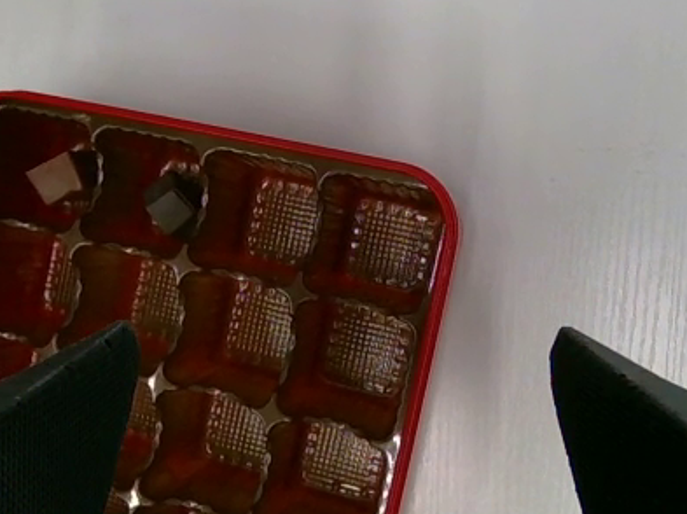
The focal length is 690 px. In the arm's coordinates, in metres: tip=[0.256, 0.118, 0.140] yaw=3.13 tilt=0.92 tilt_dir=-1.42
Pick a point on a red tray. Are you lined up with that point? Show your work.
Red tray: at (287, 313)
Where the gripper would land if it went straight down: (397, 320)
Gap right in the image ≈ -0.047 m
Gap up in the image ≈ -0.001 m
Image right, in the arm's axes = (cos(yaw), sin(yaw)) = (cos(3.13), sin(3.13)) = (-1.000, 0.012)
Image up, in the arm's axes = (-sin(yaw), cos(yaw)) = (-0.012, -1.000)
Move = gap right × image right + gap up × image up = -0.047 × (-1.000, 0.012) + (-0.001) × (-0.012, -1.000) = (0.047, 0.000) m
Target = tip + move = (0.256, 0.118) + (0.047, 0.000) = (0.303, 0.118) m
Distance to move = √(0.047² + 0.000²) = 0.047 m
Lined up (within 0.02 m)? 0.047 ≥ 0.02, so no
